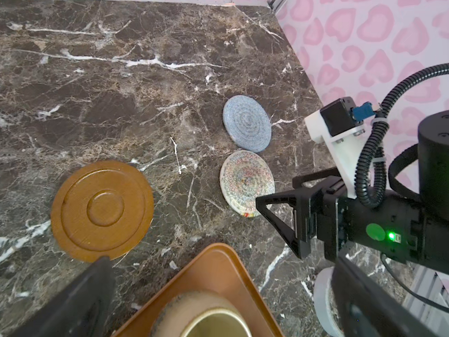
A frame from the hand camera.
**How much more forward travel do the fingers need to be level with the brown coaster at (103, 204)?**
That'd be 15 cm.

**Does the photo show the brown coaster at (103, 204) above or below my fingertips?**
The brown coaster at (103, 204) appears above the fingertips in the photo.

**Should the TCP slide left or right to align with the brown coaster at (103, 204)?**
Looks like left.

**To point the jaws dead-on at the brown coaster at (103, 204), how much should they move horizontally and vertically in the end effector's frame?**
It's 14 cm to the left and 10 cm down in the gripper's frame.

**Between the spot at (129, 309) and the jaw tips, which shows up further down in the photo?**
The spot at (129, 309) is further down in the photo.

